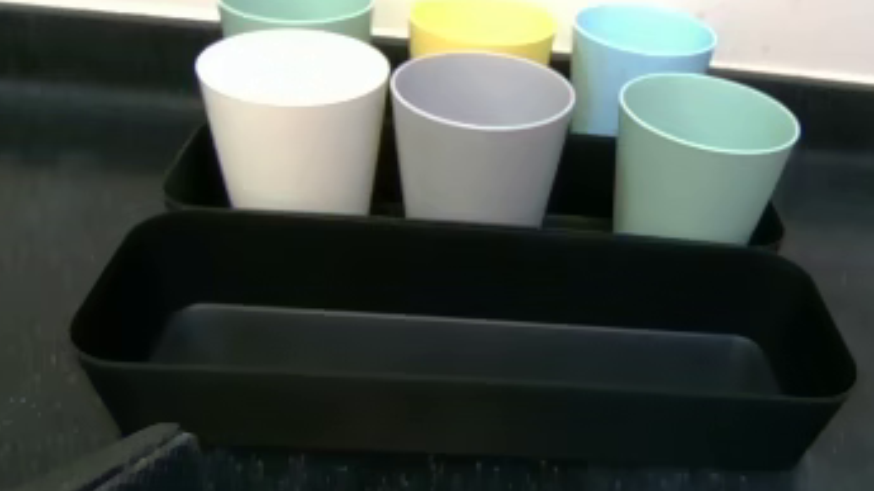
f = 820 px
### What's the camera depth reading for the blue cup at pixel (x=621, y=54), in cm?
39.5 cm

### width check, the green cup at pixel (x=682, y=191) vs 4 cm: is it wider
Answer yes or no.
yes

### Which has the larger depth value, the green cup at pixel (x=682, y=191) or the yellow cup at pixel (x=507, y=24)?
the yellow cup

